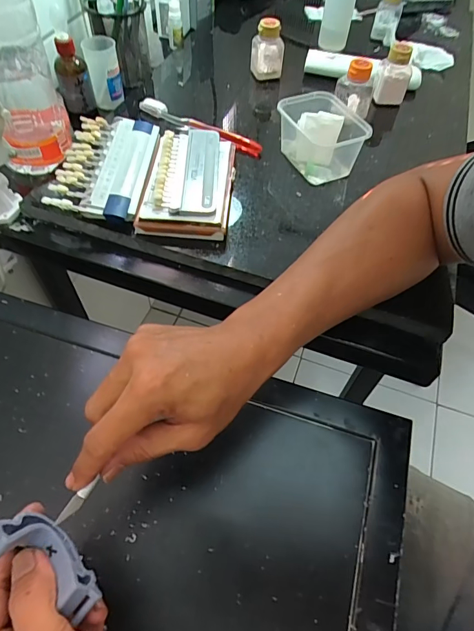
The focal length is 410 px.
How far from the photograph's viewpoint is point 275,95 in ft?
2.188

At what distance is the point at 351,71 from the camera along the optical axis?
53.1 cm

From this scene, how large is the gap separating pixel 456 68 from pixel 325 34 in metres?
0.236

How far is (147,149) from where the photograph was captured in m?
0.504

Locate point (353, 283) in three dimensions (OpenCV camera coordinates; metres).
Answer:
(0.095, -0.026, 0.332)

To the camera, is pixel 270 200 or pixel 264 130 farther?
pixel 264 130

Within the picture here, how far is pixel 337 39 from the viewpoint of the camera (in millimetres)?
785

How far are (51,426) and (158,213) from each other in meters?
0.233

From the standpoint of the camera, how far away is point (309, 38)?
1.137m

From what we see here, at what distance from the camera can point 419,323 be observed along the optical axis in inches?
15.27

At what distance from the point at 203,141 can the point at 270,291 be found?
25.7 centimetres

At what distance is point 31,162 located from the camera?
1.633 feet

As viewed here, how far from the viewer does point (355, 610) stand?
0.313 meters

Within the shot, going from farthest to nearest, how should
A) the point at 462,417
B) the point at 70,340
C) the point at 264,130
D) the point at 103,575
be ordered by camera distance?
the point at 462,417
the point at 264,130
the point at 70,340
the point at 103,575

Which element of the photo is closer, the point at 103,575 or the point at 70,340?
the point at 103,575

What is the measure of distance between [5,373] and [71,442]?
0.107m

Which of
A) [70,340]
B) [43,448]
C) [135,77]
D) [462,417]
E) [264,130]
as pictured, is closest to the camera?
[43,448]

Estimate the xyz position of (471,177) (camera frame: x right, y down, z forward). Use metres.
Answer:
(0.185, -0.109, 0.321)

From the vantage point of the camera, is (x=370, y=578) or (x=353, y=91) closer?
(x=370, y=578)

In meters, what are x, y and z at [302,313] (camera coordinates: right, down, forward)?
(0.050, -0.001, 0.313)

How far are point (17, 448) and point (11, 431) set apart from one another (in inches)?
0.72

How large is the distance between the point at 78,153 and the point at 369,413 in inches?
16.84

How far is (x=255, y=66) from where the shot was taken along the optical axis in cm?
61.7
